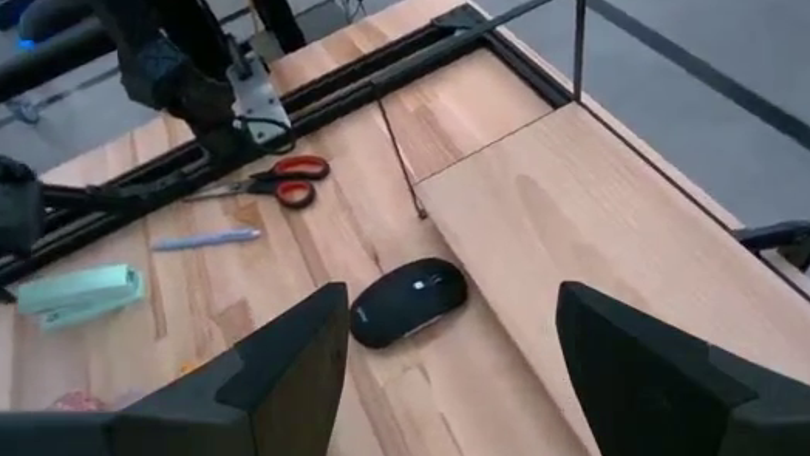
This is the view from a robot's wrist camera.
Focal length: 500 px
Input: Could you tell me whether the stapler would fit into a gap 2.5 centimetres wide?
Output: No.
